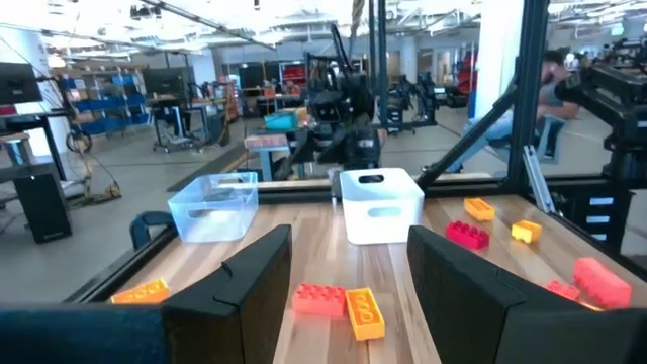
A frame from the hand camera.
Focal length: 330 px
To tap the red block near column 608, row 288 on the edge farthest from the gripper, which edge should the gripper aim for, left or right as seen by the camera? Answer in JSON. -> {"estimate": "right"}
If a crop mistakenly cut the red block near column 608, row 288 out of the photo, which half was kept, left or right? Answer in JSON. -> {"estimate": "left"}
